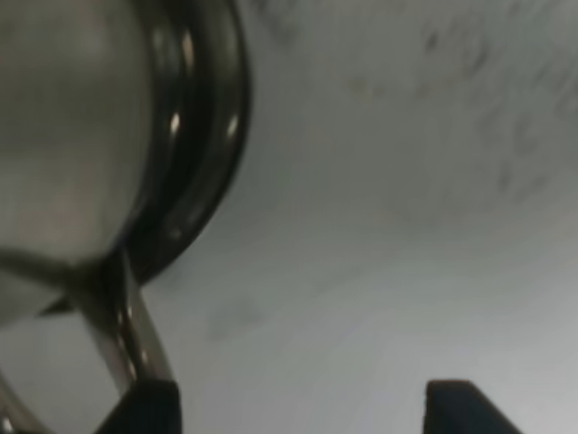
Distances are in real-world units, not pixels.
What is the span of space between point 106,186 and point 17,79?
26 millimetres

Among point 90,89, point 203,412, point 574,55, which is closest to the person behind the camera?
point 90,89

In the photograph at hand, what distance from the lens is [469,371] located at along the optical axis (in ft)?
0.574

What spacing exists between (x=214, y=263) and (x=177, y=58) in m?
0.042

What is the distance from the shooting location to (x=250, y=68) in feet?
0.565

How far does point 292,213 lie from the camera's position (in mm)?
176

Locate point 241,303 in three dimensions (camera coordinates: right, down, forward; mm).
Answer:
(-9, 17, 181)

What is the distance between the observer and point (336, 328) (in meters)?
0.179

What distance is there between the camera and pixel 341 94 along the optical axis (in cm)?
17.0

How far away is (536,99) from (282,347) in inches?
2.66

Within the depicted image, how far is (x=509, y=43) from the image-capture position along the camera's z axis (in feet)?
0.535

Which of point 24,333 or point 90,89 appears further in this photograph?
point 24,333

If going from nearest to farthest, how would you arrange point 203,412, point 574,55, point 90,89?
point 90,89, point 574,55, point 203,412

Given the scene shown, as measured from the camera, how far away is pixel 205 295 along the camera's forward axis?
0.183 metres

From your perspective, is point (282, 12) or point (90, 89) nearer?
point (90, 89)

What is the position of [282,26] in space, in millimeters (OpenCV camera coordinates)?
(-1, -36, 170)

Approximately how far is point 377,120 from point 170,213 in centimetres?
4.3

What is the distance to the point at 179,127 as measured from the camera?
167 mm

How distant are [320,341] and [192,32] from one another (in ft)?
0.210

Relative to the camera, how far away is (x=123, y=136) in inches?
5.76

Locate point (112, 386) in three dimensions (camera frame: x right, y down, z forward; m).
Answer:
(-0.036, 0.034, 0.188)

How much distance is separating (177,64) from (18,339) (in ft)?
0.230

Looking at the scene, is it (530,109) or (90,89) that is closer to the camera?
(90,89)
